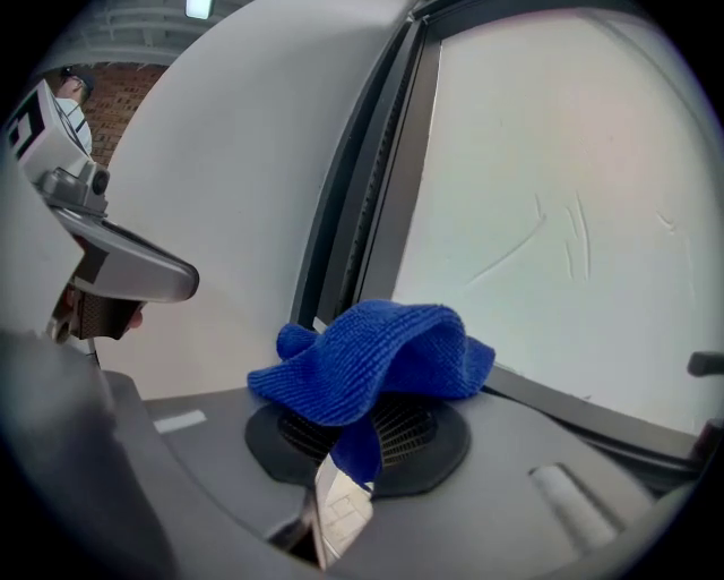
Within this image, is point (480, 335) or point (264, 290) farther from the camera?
point (264, 290)

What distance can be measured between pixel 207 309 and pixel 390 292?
234 mm

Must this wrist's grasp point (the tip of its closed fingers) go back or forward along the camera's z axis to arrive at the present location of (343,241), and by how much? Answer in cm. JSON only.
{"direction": "forward", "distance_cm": 6.7}

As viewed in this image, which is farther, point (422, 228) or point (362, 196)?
point (422, 228)

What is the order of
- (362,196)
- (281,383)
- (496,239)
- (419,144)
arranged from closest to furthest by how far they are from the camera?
(281,383), (496,239), (362,196), (419,144)

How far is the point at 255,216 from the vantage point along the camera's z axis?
0.593 ft

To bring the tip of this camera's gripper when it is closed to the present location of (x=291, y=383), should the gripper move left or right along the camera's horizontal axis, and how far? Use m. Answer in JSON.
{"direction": "left", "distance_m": 0.022}

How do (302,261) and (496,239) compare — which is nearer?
(496,239)

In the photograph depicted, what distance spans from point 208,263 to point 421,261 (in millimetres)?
253

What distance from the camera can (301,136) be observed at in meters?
0.18

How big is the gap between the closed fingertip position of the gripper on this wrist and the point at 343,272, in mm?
94

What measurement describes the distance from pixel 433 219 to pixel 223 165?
259 mm

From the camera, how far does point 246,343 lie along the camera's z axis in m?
0.20

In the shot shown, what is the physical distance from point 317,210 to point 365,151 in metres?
0.10

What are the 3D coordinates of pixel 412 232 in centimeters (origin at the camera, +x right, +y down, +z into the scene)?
(6.5, -6.8, 20.5)

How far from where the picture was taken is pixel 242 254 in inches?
7.19

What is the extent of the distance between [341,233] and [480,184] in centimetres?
15.9

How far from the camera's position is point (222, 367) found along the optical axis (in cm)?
19.1

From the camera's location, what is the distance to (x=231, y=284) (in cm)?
18.3

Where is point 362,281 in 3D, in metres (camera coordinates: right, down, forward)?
(0.002, -0.006, 0.181)

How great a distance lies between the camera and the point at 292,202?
0.658 ft

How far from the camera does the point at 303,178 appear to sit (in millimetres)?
200

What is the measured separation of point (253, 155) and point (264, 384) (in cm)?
24.1

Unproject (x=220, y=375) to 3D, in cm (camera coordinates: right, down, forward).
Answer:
(-20.4, 12.9, 19.0)

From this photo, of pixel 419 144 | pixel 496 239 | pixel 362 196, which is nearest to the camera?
pixel 496 239

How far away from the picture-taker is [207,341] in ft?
0.58

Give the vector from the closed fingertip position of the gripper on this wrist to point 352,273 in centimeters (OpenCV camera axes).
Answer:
(-0.1, -6.6, 6.7)
